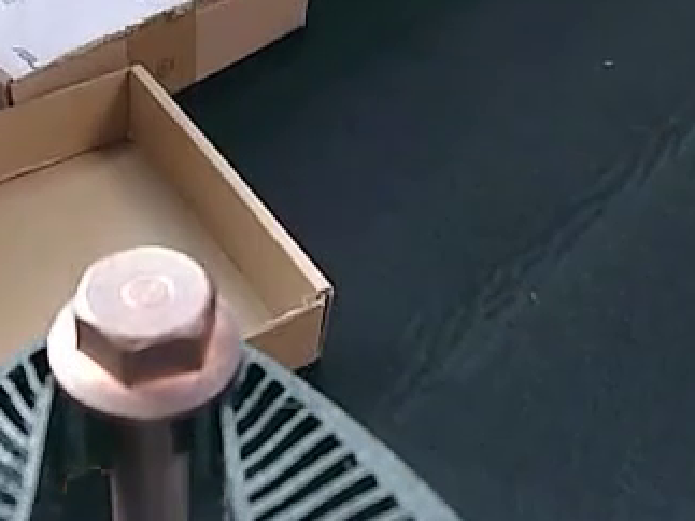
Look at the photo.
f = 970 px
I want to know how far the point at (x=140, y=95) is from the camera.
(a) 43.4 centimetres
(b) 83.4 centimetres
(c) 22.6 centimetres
a
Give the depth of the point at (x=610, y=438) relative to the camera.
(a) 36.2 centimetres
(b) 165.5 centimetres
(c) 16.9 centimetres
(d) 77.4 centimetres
a
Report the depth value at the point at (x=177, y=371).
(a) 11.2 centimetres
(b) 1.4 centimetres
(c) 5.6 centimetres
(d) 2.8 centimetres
a
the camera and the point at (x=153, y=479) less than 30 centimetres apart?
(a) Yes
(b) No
a
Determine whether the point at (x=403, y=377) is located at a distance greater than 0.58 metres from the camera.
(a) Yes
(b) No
b
